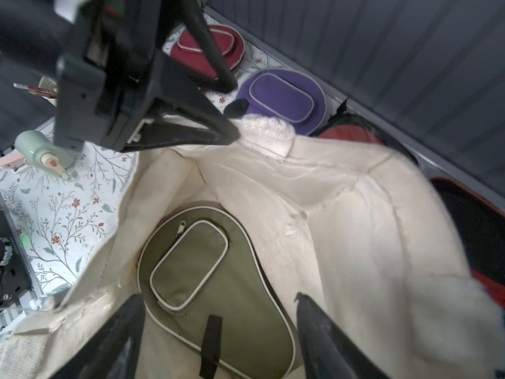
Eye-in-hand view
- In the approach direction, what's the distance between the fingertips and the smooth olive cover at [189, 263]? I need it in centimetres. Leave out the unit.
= 19.9
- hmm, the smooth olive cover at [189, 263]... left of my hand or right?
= left
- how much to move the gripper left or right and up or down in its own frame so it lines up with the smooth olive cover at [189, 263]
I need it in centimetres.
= left: 5.7, then down: 17.4
